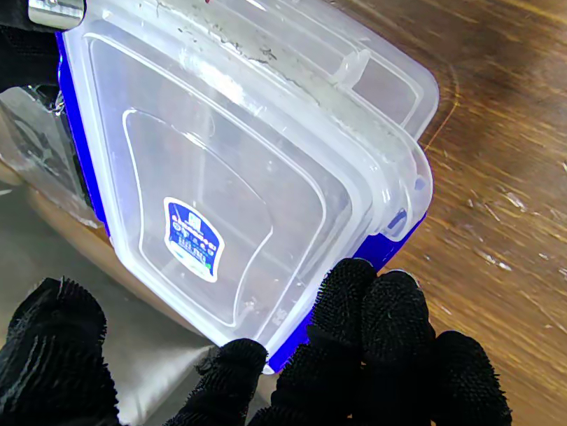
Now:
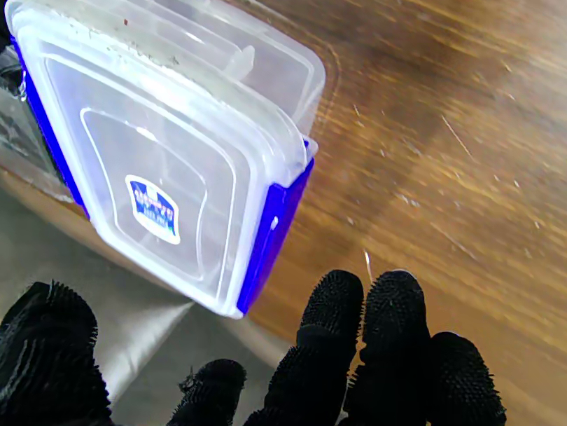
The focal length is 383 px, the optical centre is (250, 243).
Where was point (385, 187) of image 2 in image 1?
[467, 244]
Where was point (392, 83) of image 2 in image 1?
[500, 118]
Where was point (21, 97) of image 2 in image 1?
[56, 112]
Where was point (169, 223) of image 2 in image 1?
[208, 259]
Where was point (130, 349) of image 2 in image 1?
[140, 391]
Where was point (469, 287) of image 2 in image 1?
[560, 374]
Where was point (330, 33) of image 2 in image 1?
[427, 55]
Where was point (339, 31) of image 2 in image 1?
[438, 53]
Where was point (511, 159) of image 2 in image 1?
out of view
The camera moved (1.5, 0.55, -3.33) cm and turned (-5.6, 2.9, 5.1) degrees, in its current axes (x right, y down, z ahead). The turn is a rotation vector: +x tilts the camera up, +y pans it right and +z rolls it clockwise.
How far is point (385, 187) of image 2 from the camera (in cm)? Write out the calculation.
Match in image 1: (467, 244)
Lens distortion: small
With the camera's turn undone = (467, 244) rotated by (5.6, -2.9, -5.1) degrees = (441, 189)
Shift in x = 441 - 385 = 56 px
Pixels from centre = 441 - 250 = 191 px
Depth = (focal length * move right - pixels from centre * move ahead) / shift = (383 * 1.5 - 191 * (-3.33)) / 56 = (574.5 - (-636.03)) / 56 = 1210.53 / 56 = 21.6 cm
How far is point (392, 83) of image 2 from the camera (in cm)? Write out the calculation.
Match in image 1: (500, 118)
Lens distortion: small
With the camera's turn undone = (500, 118) rotated by (5.6, -2.9, -5.1) degrees = (469, 58)
Shift in x = 469 - 392 = 77 px
Pixels from centre = 469 - 250 = 219 px
Depth = (focal length * move right - pixels from centre * move ahead) / shift = (383 * 1.5 - 219 * (-3.33)) / 77 = (574.5 - (-729.27)) / 77 = 1303.77 / 77 = 16.9 cm
